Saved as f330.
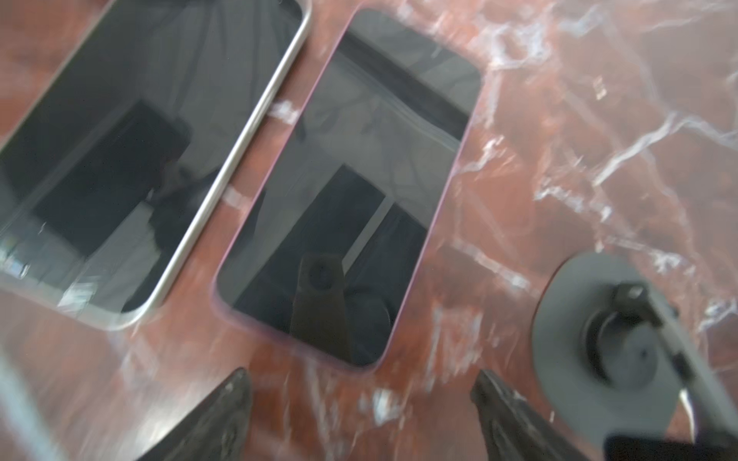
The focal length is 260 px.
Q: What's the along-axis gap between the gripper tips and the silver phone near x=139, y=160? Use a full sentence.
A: Measured along the approach axis, the fingertips are short of the silver phone near x=139, y=160 by 39 millimeters.
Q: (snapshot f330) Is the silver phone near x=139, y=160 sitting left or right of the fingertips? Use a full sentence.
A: The lateral correction needed for the silver phone near x=139, y=160 is to the left.
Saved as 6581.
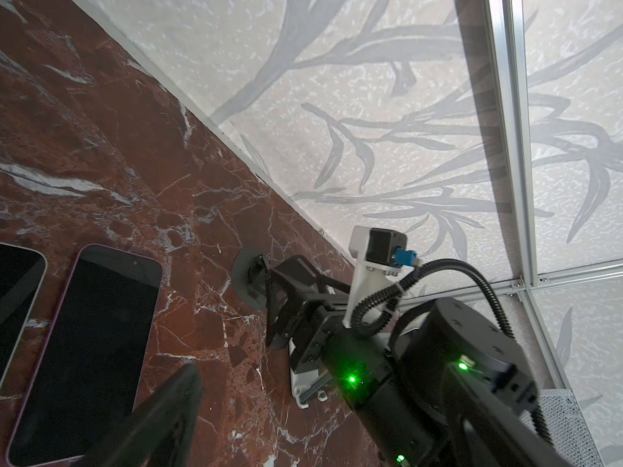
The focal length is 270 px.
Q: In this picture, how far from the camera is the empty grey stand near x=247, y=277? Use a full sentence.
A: In this image, the depth of the empty grey stand near x=247, y=277 is roughly 389 millimeters.
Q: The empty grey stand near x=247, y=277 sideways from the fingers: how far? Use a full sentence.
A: The TCP must translate sideways to align with the empty grey stand near x=247, y=277, by 103 millimeters left.
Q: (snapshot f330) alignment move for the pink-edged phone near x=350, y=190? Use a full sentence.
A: You point straight at the pink-edged phone near x=350, y=190 after moving 2 millimeters left and 52 millimeters up.
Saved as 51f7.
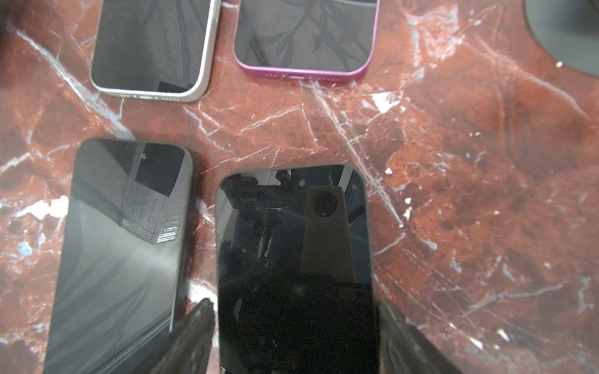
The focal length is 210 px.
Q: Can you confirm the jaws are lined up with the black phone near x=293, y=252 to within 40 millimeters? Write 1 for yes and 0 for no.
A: 1
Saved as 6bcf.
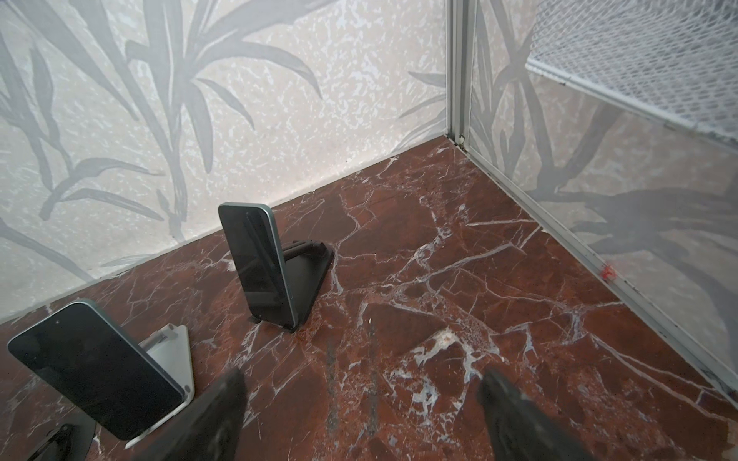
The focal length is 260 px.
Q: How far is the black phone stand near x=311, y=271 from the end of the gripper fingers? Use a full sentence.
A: The gap between the jaw tips and the black phone stand near x=311, y=271 is about 288 millimeters.
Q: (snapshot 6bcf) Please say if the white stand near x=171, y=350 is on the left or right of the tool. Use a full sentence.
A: The white stand near x=171, y=350 is positioned to the gripper's left.
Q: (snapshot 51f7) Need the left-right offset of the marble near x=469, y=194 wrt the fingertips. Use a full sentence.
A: The lateral shift required before the jaws line up with the marble near x=469, y=194 is 83 millimeters right.
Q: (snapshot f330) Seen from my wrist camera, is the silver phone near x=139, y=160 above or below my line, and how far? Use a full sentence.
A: Looking through the wrist camera, the vertical separation between the gripper's forward line and the silver phone near x=139, y=160 is 66 millimeters up.
